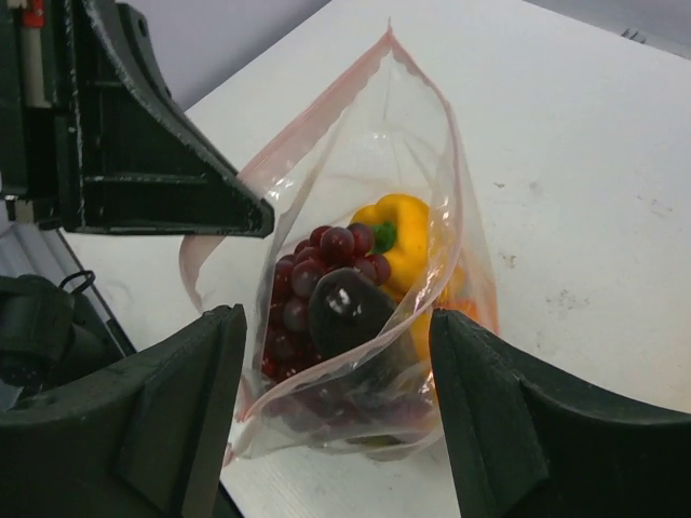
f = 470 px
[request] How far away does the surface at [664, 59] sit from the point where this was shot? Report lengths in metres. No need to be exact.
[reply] 0.56 metres
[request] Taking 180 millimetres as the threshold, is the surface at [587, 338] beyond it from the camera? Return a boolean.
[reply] True
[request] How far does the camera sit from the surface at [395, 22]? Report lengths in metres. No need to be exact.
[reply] 0.71 metres
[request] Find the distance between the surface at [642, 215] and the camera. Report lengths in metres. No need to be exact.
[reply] 0.47 metres
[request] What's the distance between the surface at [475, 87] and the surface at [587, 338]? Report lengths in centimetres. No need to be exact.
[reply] 35 centimetres
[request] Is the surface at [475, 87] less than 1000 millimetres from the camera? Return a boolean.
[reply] True
